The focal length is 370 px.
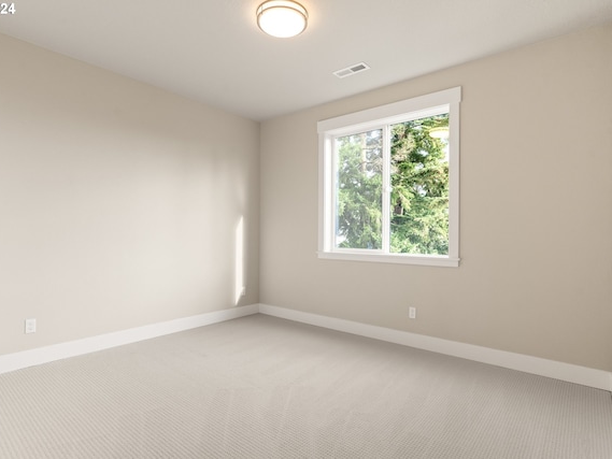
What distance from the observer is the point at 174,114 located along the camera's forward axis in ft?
13.8

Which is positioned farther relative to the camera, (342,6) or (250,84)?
(250,84)

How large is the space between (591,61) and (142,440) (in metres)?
3.90

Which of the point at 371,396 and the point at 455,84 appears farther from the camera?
the point at 455,84

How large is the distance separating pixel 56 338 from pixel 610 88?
15.9ft

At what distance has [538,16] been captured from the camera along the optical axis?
2.60 metres

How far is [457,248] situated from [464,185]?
58cm

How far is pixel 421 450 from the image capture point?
1.91 metres

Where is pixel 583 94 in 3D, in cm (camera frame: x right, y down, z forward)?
(208, -102, 274)

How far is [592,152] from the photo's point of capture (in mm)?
2700

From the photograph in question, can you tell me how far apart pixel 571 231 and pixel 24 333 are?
14.6 feet

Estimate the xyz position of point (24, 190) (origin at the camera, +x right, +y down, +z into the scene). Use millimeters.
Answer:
(-2337, -321, 3090)

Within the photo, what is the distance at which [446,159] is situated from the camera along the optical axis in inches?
141

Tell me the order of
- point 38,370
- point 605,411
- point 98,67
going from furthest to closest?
point 98,67 > point 38,370 > point 605,411

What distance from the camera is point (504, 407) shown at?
92.8 inches

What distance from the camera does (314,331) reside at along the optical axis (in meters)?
4.20

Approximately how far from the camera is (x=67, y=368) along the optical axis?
306 cm

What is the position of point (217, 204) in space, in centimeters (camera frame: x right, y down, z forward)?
(-111, -31, 467)

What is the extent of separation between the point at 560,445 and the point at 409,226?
2275mm

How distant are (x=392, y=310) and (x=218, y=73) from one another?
9.70 ft

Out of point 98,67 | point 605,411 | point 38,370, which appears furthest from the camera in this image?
point 98,67

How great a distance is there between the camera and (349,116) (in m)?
4.18

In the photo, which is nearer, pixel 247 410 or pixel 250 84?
pixel 247 410
